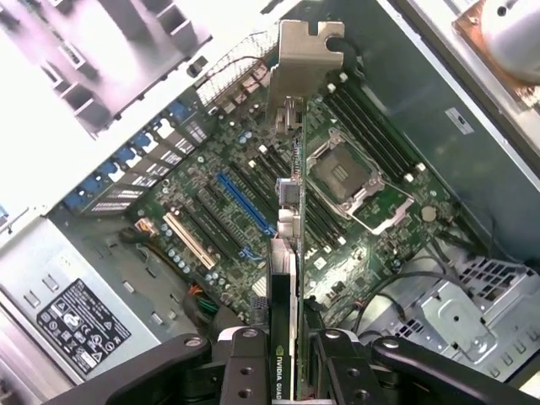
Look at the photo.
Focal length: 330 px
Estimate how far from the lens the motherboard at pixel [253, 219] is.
It's roughly 41.9 cm from the lens.
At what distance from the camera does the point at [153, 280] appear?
That's 35.1 cm.
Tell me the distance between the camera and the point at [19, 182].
The depth is 42.7 cm.
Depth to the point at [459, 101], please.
About 28.1 cm.
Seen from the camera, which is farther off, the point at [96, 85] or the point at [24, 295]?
It would be the point at [96, 85].
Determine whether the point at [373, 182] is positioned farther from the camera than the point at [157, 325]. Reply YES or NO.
YES
